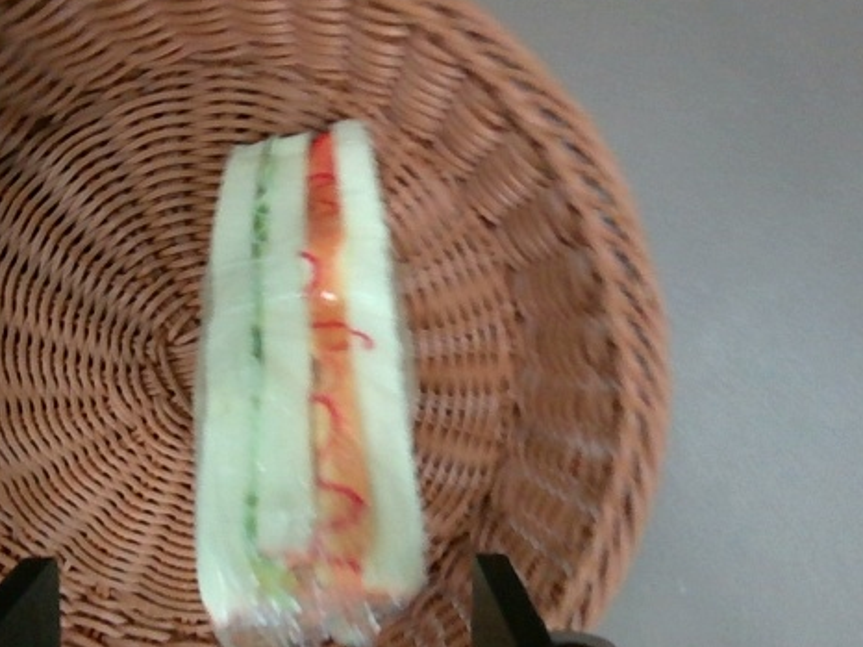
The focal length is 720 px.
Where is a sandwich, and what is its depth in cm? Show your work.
Position in the image: (310, 382)
Edge pixels: (195, 410), (409, 388)
Size in the image = √((409 - 195)² + (410 - 388)²) = 215 px
Physical size ≈ 6.5 cm
Distance from the camera = focal length · physical size / size in the image = 720 · 6.5 / 215 = 21.8 cm
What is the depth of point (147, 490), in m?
0.274
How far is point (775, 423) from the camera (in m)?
0.269
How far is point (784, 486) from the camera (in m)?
0.271
